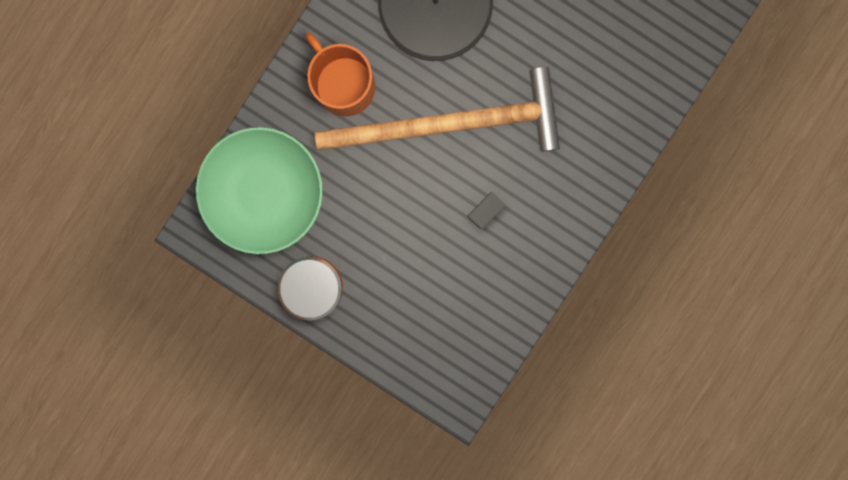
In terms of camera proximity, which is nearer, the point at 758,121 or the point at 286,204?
the point at 286,204

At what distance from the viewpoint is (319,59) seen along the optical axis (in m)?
1.27

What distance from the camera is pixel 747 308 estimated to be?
7.318 ft

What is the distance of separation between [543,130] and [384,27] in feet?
0.83

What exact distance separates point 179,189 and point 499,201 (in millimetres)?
1119

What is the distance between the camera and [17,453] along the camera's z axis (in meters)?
2.23

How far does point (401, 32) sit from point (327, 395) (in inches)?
44.01

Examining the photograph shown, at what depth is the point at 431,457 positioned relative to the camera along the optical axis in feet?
7.34

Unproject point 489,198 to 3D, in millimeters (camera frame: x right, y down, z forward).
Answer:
(87, -55, 1315)

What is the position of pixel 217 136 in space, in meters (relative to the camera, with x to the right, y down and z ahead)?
(-0.464, -0.232, 2.222)

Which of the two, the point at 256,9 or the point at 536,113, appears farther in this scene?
the point at 256,9

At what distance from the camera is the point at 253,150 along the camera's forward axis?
133.7cm

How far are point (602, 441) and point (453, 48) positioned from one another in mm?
1209

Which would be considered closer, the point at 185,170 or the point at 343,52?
the point at 343,52

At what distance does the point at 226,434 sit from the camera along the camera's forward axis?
2235mm

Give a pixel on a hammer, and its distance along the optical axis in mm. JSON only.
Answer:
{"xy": [459, 121], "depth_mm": 1323}

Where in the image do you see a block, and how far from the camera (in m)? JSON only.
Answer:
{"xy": [486, 210], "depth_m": 1.316}

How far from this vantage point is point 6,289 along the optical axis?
222.8 centimetres

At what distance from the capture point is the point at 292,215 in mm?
1342
